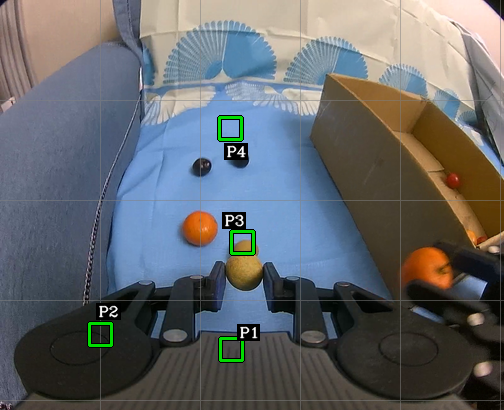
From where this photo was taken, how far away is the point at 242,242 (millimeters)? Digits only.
245

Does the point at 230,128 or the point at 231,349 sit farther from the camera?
point at 230,128

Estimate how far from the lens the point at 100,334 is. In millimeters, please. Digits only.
53

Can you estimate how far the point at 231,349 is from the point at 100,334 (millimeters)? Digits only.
40

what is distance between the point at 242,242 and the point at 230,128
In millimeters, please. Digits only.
246

